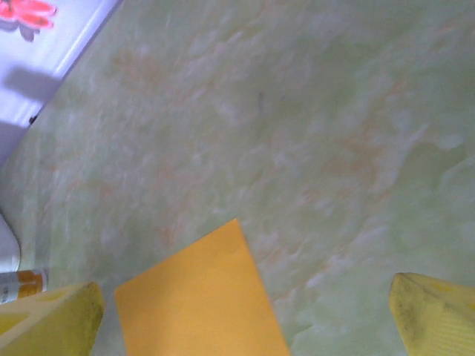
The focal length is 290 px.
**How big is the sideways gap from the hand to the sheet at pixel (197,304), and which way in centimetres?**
left 4.3

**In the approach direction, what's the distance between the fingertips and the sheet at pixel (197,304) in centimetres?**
13.2

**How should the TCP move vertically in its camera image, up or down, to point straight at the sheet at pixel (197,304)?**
down

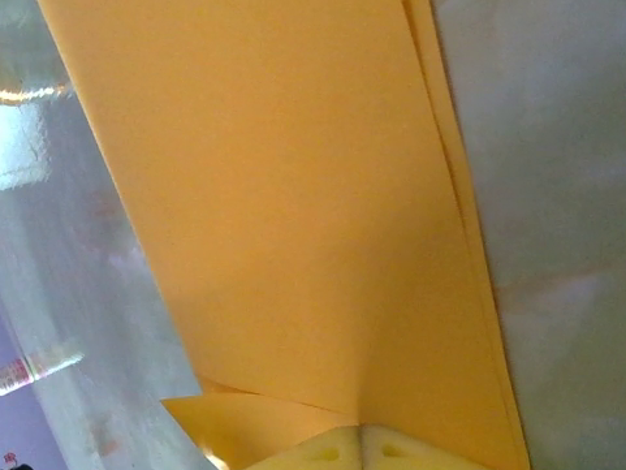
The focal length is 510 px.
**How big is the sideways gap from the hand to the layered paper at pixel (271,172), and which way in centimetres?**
left 1.5

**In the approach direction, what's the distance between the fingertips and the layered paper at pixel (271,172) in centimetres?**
1.1

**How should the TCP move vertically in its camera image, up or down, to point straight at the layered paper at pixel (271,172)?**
up

